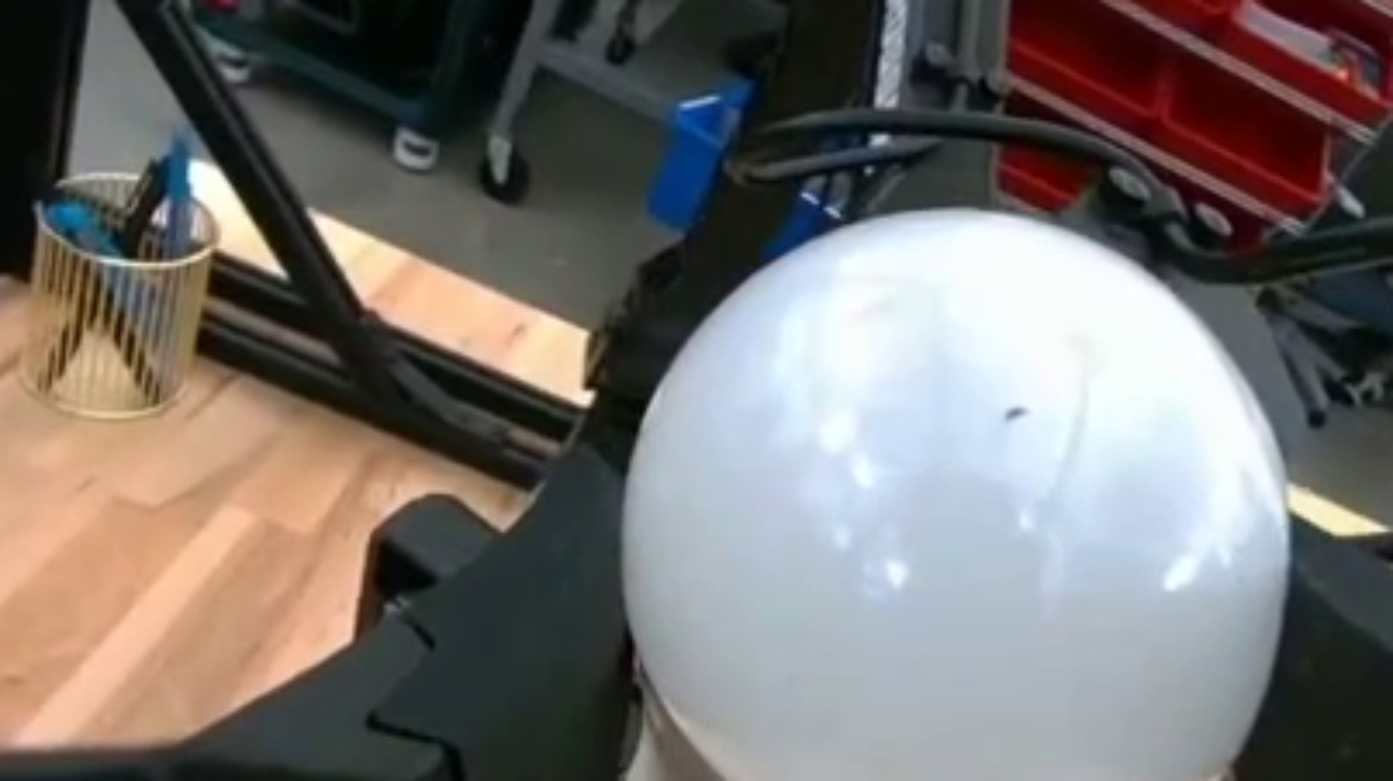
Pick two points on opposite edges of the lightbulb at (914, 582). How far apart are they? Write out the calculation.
True size ≈ 5.2 cm
Edges: (623, 582), (1287, 582)
Apparent size = 1287 - 623 = 664 px
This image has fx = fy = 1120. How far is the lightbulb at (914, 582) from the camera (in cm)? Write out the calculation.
Distance from the camera = focal length · true size / apparent size = 1120 · 5.2 / 664 = 8.8 cm
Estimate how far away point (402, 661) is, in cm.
6.8
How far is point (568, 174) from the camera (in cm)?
273.0
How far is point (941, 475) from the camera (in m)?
0.082
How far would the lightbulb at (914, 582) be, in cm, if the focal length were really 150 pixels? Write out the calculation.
Distance from the camera = focal length · true size / apparent size = 150 · 5.2 / 664 = 1.2 cm
